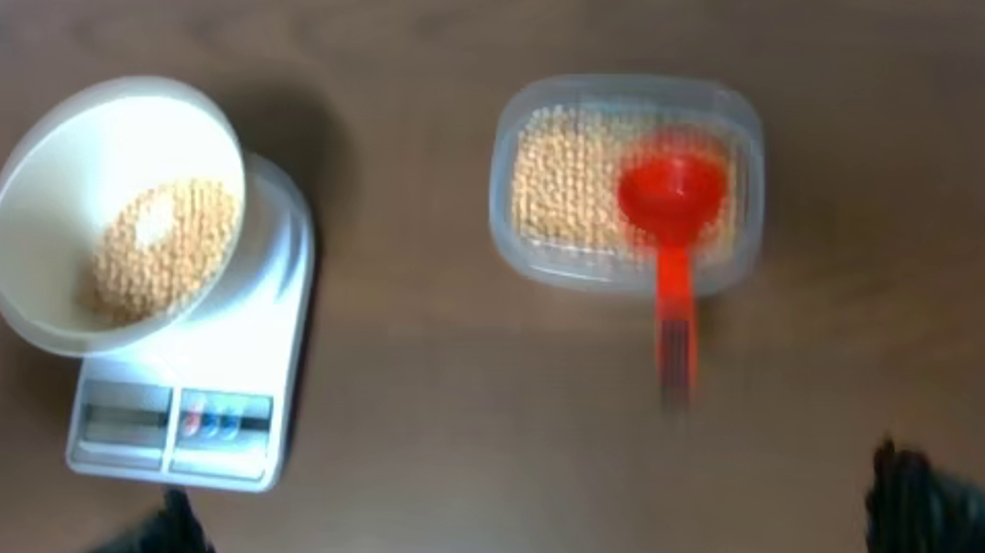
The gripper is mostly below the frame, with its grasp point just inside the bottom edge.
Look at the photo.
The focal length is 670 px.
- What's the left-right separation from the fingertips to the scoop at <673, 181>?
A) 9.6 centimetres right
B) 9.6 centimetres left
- A
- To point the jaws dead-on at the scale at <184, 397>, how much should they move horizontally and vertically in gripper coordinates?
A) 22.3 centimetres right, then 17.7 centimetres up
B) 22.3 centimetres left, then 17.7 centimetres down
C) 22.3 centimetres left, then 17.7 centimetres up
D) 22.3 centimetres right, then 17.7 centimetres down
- B
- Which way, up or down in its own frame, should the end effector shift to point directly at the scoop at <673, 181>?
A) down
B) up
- A
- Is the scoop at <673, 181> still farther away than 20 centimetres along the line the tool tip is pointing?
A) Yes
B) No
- A
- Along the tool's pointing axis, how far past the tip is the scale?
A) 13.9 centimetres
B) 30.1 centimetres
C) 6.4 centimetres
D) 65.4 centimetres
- B
